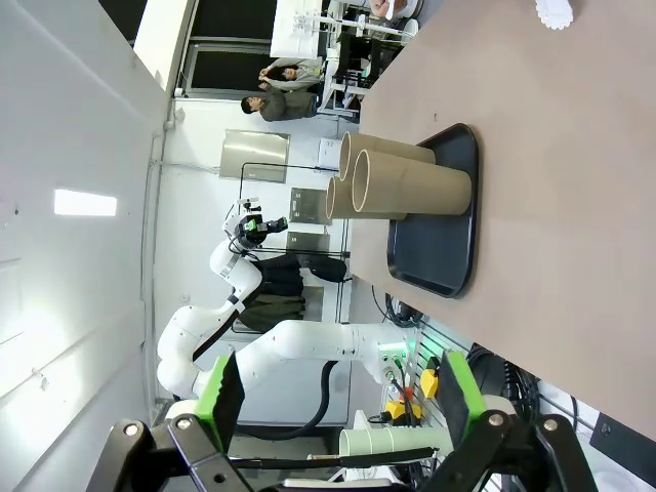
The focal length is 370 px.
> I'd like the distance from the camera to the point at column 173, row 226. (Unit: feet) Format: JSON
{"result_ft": 13.9}
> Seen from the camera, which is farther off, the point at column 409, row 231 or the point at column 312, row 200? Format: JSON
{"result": "point at column 312, row 200"}
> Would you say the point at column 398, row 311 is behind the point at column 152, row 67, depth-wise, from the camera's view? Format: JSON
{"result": false}
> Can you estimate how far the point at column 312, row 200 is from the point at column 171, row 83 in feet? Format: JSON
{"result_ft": 7.7}
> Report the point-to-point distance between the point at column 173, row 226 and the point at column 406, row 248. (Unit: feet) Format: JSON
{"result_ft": 13.3}
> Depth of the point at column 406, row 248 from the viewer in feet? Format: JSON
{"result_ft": 2.4}
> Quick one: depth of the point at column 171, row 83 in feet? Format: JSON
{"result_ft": 13.0}
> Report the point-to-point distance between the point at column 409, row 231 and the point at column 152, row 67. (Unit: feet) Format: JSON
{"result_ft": 14.5}
